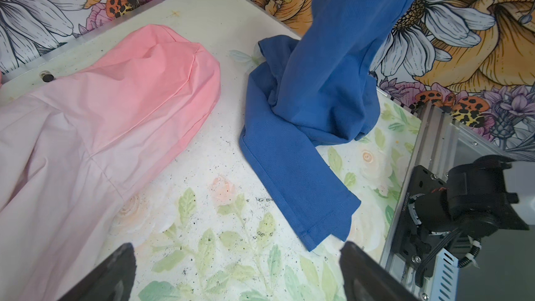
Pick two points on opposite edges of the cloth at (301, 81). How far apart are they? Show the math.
True size: about 28.8 cm
Edge pixels: (257, 68), (378, 106)
Size in the image = sqrt((378 - 257)^2 + (106 - 68)^2) = 127 px
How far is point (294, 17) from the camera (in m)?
0.649
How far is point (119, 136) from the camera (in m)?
0.336
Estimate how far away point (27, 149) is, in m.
0.236
